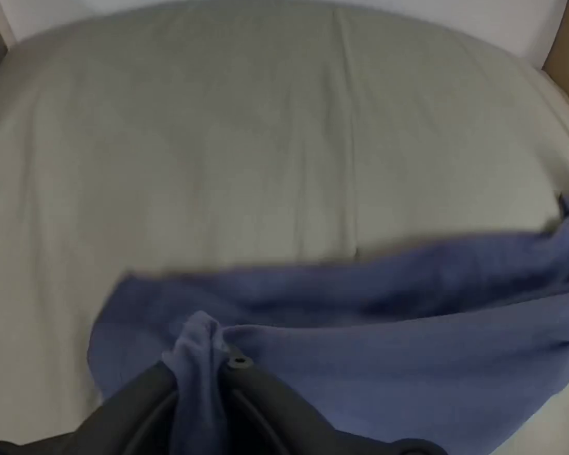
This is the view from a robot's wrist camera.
In camera coordinates, the spot at pixel (265, 140) has a depth of 21.9cm.
Judging by eye, the spot at pixel (254, 152) is 21.0cm from the camera.
The distance from the spot at pixel (82, 175) to the spot at pixel (414, 242) is 24.1cm.
The spot at pixel (414, 242) sits deeper in the scene than the spot at pixel (240, 271), by 3.1cm.
The camera sees the spot at pixel (82, 175) at a depth of 18.0cm.
The front-to-back separation from the spot at pixel (440, 240) back to the spot at pixel (398, 142) is 5.1cm.
